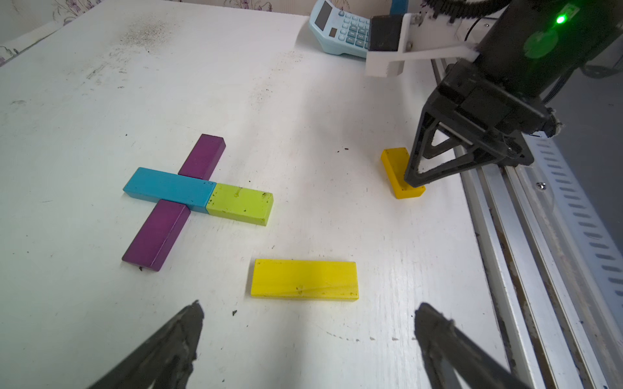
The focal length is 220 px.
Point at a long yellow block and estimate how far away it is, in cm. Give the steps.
Location: (303, 279)
Edges: (251, 278), (357, 281)
Size in the image = √((357 - 251)² + (281 - 278)²) = 106 px
Real size ≈ 9.1 cm
Distance = focal length × real size / size in the image = 220 × 9.1 / 106 = 18.9 cm
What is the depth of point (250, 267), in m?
0.203
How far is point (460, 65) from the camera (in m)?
0.163
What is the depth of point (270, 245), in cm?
21.4
